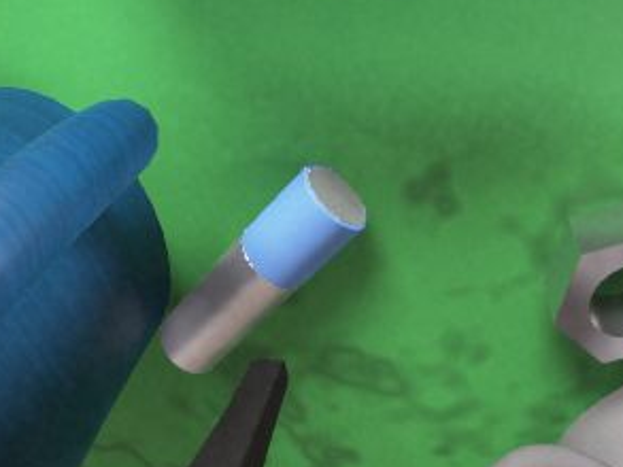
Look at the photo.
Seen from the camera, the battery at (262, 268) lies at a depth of ten centimetres.
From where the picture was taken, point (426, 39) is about nine centimetres away.
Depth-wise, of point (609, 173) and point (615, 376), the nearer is point (609, 173).
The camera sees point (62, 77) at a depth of eleven centimetres.
